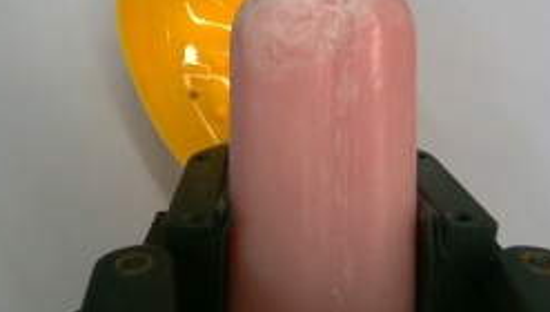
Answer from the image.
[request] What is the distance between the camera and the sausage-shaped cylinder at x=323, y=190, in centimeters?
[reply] Around 7.0 centimeters.
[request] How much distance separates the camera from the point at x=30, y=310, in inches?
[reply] Around 7.6 inches.
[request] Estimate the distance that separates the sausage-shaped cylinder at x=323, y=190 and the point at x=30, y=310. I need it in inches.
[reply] Around 6.7 inches.
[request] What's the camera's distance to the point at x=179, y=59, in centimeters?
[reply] Around 18.0 centimeters.
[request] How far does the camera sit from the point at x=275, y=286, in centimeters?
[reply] Around 7.3 centimeters.
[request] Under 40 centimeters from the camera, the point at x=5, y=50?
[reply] Yes.
